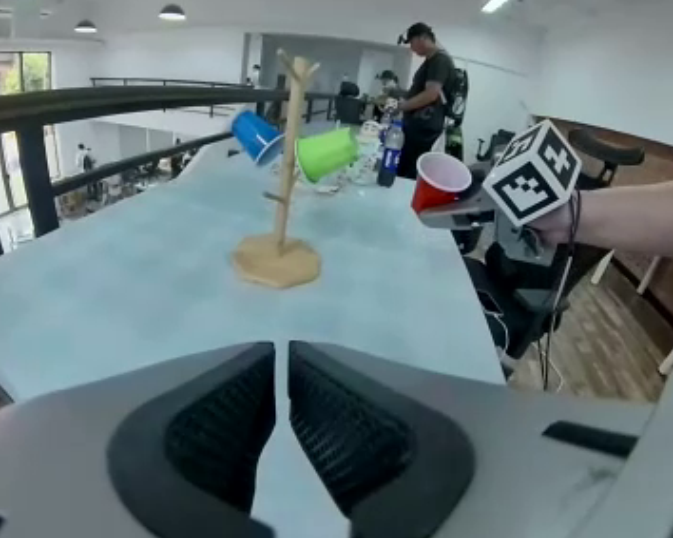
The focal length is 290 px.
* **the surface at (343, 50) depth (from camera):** 14.9 feet
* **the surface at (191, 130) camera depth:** 16.3 feet
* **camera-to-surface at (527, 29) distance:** 12.4 feet
